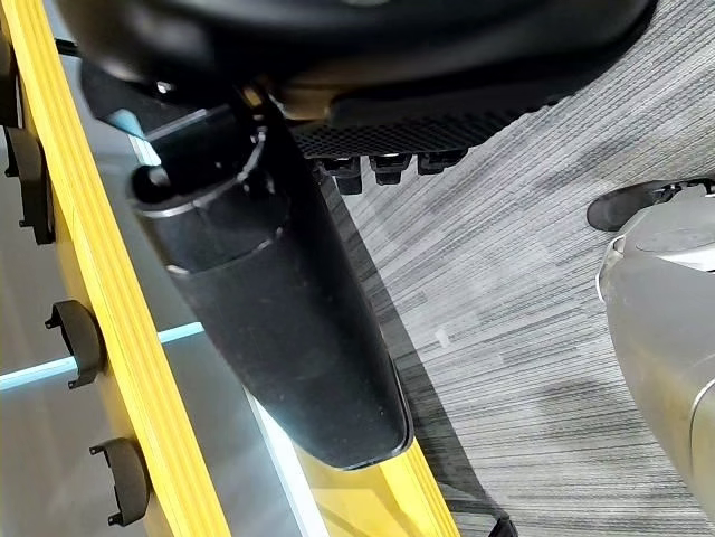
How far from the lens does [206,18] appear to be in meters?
0.041

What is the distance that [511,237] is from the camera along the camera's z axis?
2.096ft

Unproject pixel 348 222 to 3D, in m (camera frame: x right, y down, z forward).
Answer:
(-0.020, -0.144, 0.915)

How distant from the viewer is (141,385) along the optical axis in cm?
46.7

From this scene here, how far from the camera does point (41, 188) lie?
0.603m

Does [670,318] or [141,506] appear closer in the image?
[670,318]

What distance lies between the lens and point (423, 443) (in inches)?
34.30

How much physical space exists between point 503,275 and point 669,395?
52.1 cm

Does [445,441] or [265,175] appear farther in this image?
[445,441]

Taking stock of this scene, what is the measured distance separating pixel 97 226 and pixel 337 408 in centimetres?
59.2

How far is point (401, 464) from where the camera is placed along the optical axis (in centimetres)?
68.0

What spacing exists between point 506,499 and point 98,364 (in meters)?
0.855

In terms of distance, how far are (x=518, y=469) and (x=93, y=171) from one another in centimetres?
97.4

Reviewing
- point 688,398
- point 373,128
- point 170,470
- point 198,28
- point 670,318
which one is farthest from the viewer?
point 170,470

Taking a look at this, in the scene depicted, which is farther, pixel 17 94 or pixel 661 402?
pixel 17 94

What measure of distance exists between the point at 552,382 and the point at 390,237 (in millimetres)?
456

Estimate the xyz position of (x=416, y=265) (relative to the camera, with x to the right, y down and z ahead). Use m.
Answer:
(0.144, -0.022, 0.794)

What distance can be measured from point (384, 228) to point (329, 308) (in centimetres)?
78.8

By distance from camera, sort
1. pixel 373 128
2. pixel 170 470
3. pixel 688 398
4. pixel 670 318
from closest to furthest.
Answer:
pixel 373 128 → pixel 688 398 → pixel 670 318 → pixel 170 470

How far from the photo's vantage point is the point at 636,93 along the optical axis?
1.583 ft

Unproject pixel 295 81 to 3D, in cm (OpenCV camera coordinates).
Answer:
(-0.9, -3.0, 5.3)

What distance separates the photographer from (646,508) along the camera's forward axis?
568 millimetres

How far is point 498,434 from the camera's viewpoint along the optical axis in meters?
0.728
